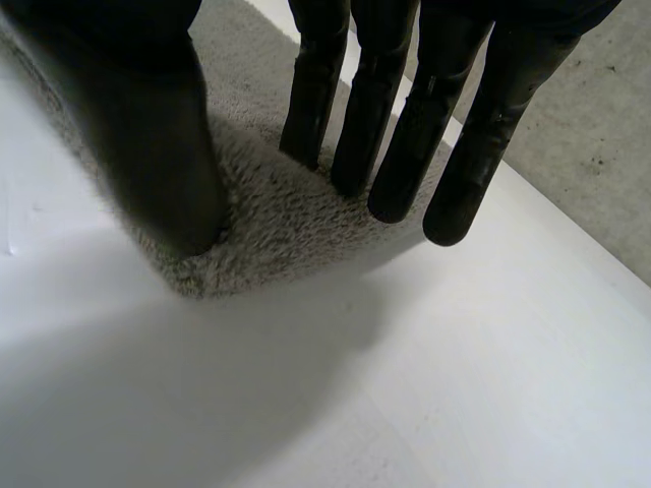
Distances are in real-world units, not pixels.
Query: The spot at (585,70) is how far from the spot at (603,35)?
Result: The spot at (603,35) and the spot at (585,70) are 4.3 cm apart.
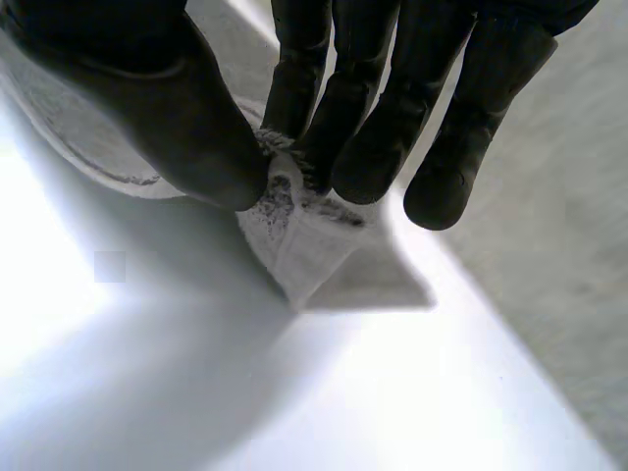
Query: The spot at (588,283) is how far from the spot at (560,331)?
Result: The spot at (560,331) and the spot at (588,283) are 7.1 cm apart.
